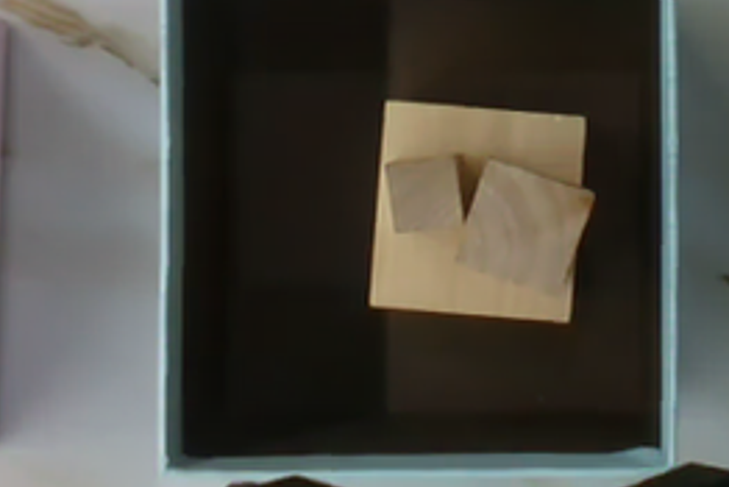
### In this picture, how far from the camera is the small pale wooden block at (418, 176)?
34.7 centimeters

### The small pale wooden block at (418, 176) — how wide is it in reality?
2.0 centimeters

